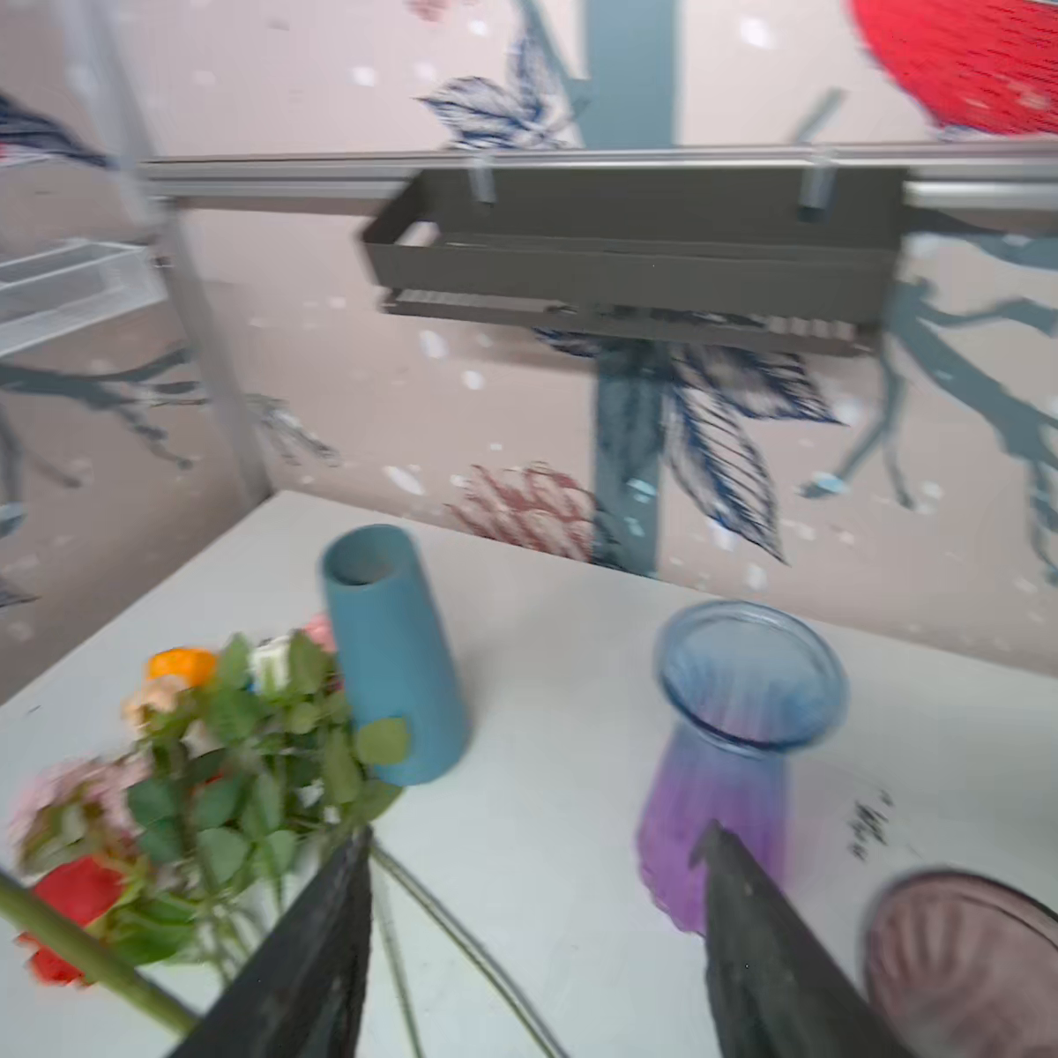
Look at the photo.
Measured against the dark pink ribbed vase at <998, 962>, does the teal vase at <394, 651> sit left or right in the frame?
[A] right [B] left
B
On the screen, to get to the dark pink ribbed vase at <998, 962>, which vertical direction does the teal vase at <394, 651> need to take?
[A] up [B] down
B
Is the teal vase at <394, 651> less wide than 20 centimeters?
[A] No [B] Yes
B
If someone dragged the dark pink ribbed vase at <998, 962> to the teal vase at <394, 651>, would that drag bring the object closer to the camera or farther from it?
[A] farther [B] closer
A
